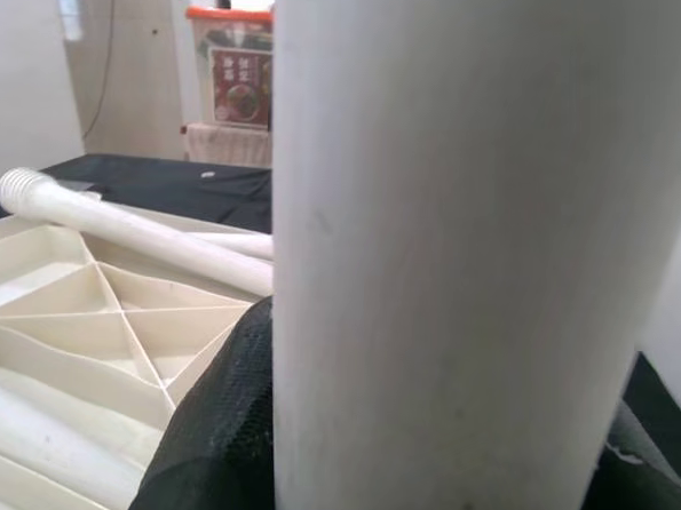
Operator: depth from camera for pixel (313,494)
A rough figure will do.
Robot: 2 inches
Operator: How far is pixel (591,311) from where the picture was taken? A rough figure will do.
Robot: 2 inches
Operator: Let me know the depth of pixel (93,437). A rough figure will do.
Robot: 9 inches
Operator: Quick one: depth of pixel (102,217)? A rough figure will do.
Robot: 16 inches
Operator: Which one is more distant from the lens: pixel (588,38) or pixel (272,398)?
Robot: Pixel (272,398)
